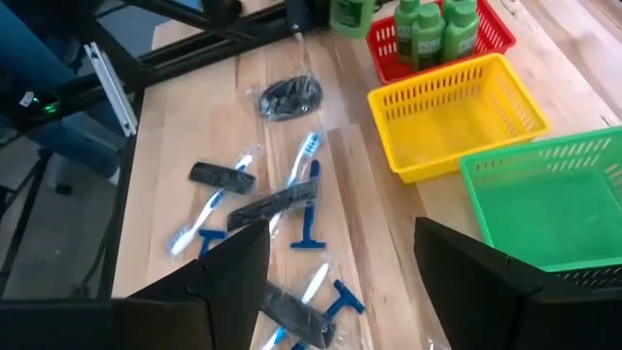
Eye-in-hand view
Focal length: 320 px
1. If the photo were mistakenly rotated 180 degrees and then flipped left-to-right, which side of centre would the small green bottle @ (463, 25) be on, left or right?
Right.
2. Tapping the small green bottle @ (463, 25) on its left edge sends it which way, toward the centre or away from the centre of the image?
Away from the centre.
